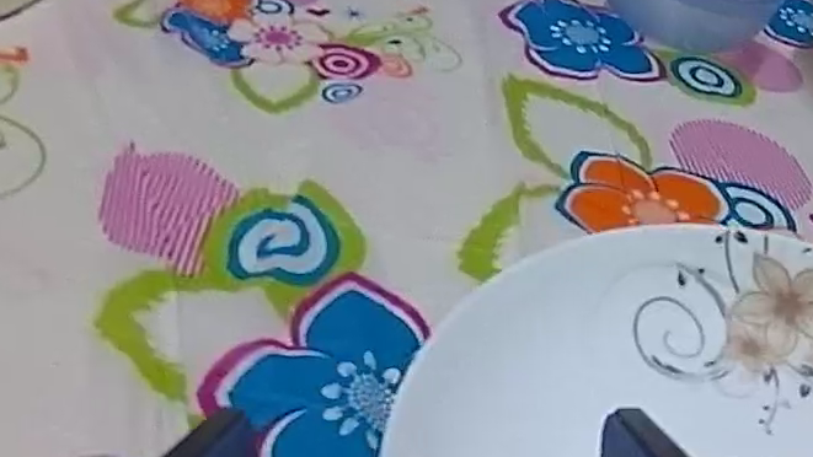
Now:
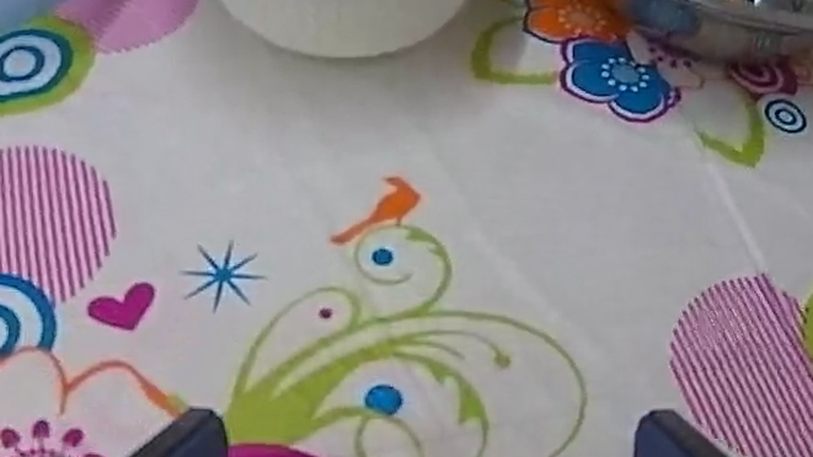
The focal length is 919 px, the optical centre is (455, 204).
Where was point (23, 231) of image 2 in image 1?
[754, 168]
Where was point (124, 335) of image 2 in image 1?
out of view
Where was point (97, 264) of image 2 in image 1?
[807, 197]
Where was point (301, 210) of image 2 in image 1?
out of view
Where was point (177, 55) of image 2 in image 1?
[806, 104]
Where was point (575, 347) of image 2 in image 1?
out of view
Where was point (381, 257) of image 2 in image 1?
out of view
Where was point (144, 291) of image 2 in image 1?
out of view
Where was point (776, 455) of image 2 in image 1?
out of view
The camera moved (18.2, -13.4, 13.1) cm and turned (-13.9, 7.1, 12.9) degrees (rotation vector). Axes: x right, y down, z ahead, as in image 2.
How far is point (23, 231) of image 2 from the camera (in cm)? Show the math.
In image 1: (754, 168)
Lens distortion: too large to triangulate
Depth ≈ 23.4 cm
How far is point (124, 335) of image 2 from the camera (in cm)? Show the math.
In image 1: out of view, so can't triangulate
Depth ≈ 21.9 cm
